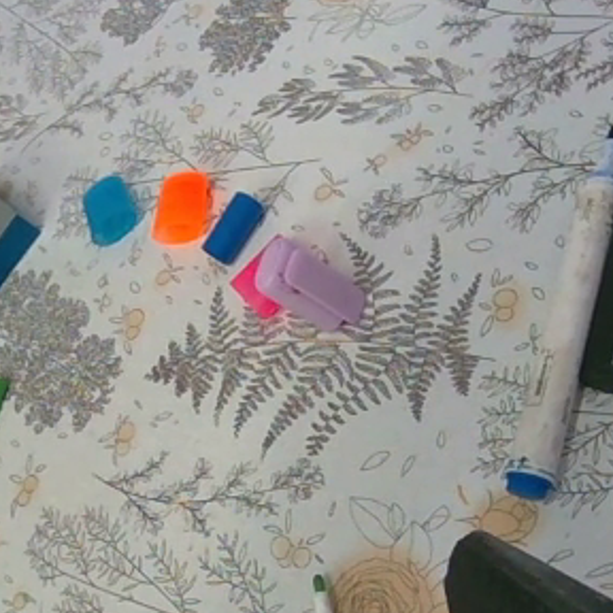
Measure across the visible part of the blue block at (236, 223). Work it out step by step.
Physical span ≈ 3.1 cm
Edge pixels: (216, 256), (252, 199)
Apparent span = √((252 - 216)² + (256 - 199)²) = 67 px
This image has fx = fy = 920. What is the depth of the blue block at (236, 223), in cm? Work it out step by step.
Distance = focal length · physical span / apparent span = 920 · 3.1 / 67 = 42.6 cm
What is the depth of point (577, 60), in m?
0.354
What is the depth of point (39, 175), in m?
0.541
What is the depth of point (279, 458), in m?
0.372
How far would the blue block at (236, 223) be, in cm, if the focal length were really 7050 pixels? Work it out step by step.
Distance = focal length · physical span / apparent span = 7050 · 3.1 / 67 = 326.2 cm
